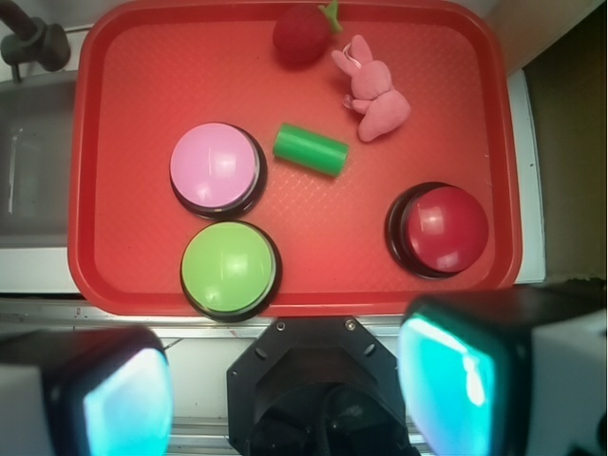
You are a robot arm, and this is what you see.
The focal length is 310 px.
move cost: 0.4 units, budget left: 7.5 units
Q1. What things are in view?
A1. A tray holds three dome buttons, a plush bunny, a green cylinder and a red fruit-like toy, with a gripper at the bottom edge.

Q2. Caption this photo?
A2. Gripper above a tray of colorful objects

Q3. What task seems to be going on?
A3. Picking or pressing tray items

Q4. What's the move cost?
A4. The move cost is 0.4 units.

Q5. Would you say the light-green button at (229, 265) sits under 59 cm away from the camera? Reply YES or NO.
A5. YES

